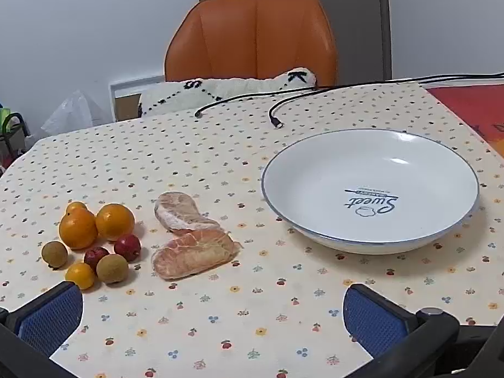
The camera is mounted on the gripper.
I'm about to grab the peeled pomelo segment at (x=194, y=252). How wide is it? Reply in plain English.
Approximately 37 millimeters.

Looking at this picture, how long is the peeled pomelo segment at (x=194, y=252)? Reply in plain English.
around 71 millimeters

